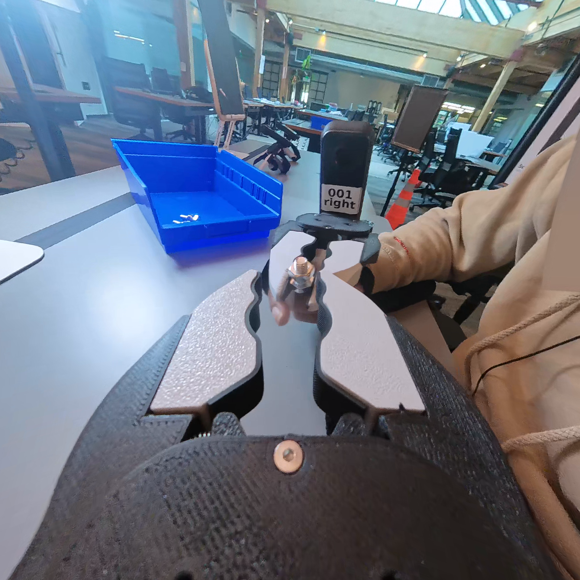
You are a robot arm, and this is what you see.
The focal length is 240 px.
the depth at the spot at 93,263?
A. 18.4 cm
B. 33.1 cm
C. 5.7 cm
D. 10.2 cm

B

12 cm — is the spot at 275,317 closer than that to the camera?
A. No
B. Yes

A

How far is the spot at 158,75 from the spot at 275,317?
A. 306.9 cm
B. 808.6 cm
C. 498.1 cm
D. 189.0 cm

C

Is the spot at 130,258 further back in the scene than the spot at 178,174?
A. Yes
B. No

B

